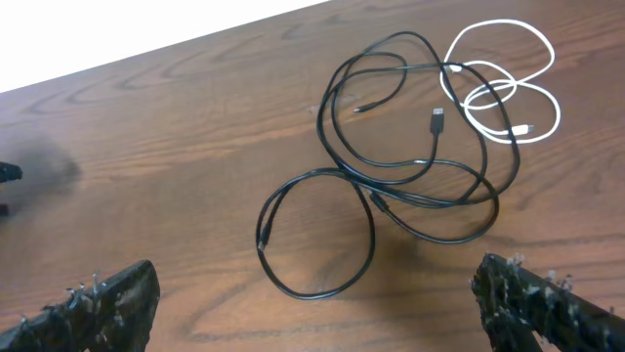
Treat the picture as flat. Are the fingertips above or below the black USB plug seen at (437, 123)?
below
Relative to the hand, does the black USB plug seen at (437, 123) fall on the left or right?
right
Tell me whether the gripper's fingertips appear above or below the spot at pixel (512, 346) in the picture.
above
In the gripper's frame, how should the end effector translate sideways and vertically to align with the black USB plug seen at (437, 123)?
0.157 meters right, then 0.035 meters down
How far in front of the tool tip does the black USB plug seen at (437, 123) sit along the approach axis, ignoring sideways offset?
0.316 meters
